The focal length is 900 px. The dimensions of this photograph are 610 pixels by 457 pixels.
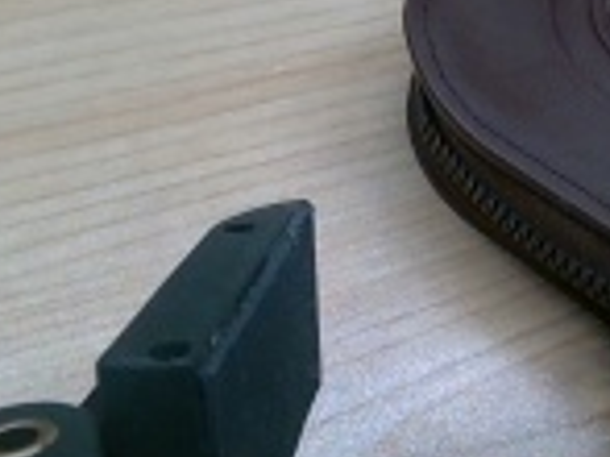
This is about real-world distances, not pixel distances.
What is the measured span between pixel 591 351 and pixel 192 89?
3.49 inches

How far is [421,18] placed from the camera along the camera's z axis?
14.8 centimetres

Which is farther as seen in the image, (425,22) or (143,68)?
(143,68)

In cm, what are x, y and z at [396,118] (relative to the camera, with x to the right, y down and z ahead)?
(1.8, -2.1, 17.2)

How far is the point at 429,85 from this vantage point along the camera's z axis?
140 mm

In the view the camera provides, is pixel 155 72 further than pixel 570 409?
Yes

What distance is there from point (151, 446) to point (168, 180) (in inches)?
3.72

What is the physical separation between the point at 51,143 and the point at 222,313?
0.100 metres

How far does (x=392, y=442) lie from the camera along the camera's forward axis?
0.132 metres

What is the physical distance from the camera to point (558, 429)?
13.2 cm

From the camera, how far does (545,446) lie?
130 mm

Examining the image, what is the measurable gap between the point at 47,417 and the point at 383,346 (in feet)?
0.247

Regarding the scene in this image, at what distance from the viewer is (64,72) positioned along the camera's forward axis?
7.08 inches

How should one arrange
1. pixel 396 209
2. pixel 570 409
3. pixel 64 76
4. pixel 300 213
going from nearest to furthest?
pixel 300 213, pixel 570 409, pixel 396 209, pixel 64 76

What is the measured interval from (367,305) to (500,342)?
0.022 metres

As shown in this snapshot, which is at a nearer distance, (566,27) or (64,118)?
(566,27)

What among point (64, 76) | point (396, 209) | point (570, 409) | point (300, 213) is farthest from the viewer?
point (64, 76)

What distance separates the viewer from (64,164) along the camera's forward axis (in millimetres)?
166

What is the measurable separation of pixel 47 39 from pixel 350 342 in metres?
0.089

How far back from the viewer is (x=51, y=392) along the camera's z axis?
14.0 cm

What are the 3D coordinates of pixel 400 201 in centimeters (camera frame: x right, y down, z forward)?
(1.7, -0.5, 15.9)

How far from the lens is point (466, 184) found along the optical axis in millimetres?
146

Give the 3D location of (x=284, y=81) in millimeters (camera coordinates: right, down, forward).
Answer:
(-3, -29, 178)
